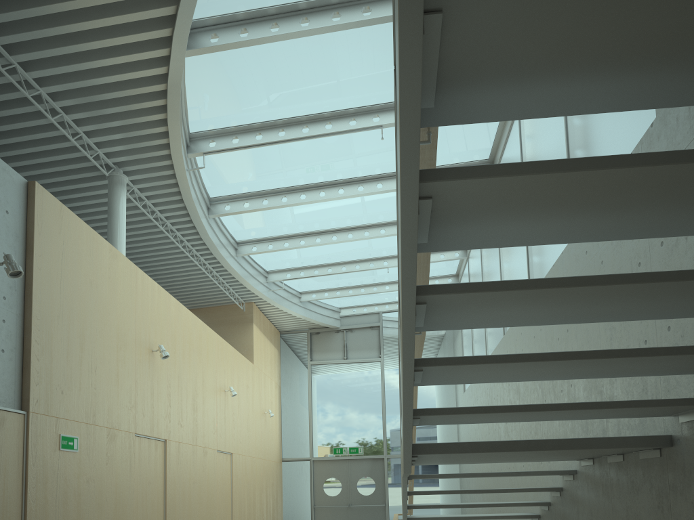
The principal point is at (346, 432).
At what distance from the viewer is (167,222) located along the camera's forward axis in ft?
28.1

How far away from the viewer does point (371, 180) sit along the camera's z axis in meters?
8.87

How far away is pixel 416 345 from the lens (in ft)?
13.7

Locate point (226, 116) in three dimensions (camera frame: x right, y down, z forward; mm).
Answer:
(-1465, -3853, 7011)

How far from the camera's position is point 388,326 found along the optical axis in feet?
51.2

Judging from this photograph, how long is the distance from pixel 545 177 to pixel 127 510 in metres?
6.09

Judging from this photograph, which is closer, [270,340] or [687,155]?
[687,155]

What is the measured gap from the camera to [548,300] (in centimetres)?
215

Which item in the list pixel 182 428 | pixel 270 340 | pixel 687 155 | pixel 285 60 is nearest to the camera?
pixel 687 155

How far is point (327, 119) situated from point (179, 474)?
16.8 feet

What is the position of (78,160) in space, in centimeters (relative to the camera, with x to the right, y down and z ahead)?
(-319, -323, 684)

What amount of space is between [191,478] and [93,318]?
3278 millimetres

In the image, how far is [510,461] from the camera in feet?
16.0

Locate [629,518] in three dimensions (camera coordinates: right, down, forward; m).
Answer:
(1.97, 0.61, 4.02)

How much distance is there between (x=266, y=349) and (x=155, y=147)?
7.47 m

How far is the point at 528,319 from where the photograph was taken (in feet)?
7.81

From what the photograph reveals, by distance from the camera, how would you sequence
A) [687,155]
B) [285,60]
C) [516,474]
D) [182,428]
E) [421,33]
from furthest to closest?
[182,428] → [285,60] → [516,474] → [687,155] → [421,33]

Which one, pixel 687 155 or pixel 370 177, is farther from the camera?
pixel 370 177

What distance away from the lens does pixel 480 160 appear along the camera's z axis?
8.67m

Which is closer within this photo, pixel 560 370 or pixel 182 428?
pixel 560 370

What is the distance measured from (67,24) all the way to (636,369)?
5289mm

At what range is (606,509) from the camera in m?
4.46

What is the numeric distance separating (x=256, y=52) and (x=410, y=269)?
5.56 meters
